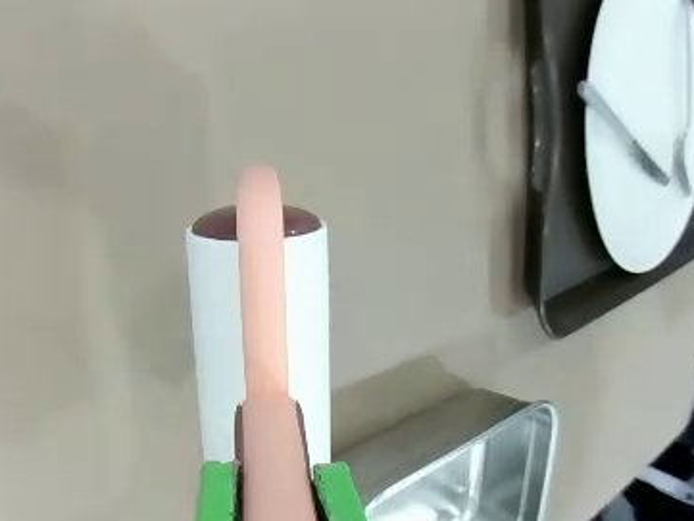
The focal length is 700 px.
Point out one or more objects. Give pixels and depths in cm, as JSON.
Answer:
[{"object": "roll", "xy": [258, 329], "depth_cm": 17.7}]

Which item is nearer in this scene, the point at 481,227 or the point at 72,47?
the point at 72,47

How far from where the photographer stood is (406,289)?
392 mm

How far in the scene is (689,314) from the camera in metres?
0.736

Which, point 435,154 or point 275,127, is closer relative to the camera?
point 275,127

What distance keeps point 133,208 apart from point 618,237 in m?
0.383

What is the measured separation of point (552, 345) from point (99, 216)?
0.372m

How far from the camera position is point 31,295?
0.814 ft

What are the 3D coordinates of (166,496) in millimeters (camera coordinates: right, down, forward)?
(-83, 110, 305)

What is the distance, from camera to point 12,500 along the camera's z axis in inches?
9.93

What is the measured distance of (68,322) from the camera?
260 millimetres

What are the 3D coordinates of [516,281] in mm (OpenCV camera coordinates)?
(115, 13, 466)

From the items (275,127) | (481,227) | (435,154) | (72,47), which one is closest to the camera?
(72,47)

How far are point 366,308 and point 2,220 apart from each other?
0.198m

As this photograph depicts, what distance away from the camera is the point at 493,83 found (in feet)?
1.356

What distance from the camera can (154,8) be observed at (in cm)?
26.2

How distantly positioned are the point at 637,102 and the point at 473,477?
12.65 inches

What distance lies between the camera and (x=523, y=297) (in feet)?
1.566
